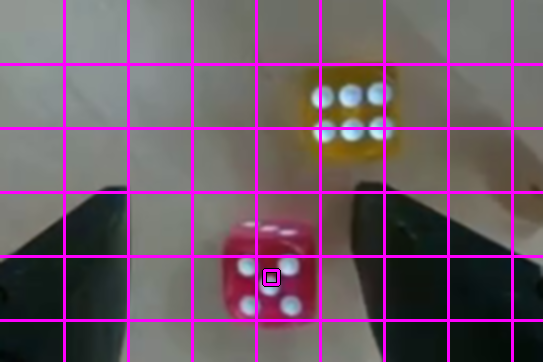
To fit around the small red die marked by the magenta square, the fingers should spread 14 mm.
